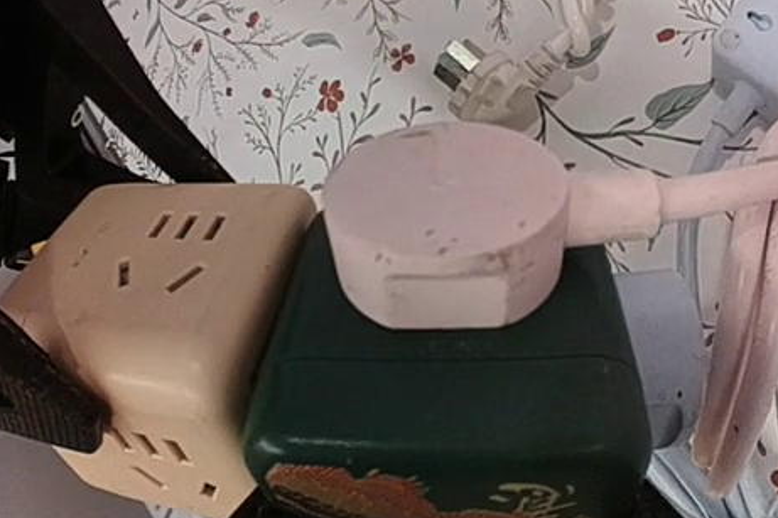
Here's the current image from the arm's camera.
Which side edge, left or right, could the beige cube adapter reach only after the longer sideways trip? Format: JSON -> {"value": "right"}
If I push the beige cube adapter from its right side, will it move toward the centre or away from the centre of the photo? Format: JSON -> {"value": "away from the centre"}
For a loop over y counting up from 0 in top-left-origin pixel coordinates, which is reached first, the dark green socket cube at column 436, row 459 or the beige cube adapter? Format: JSON -> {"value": "the beige cube adapter"}
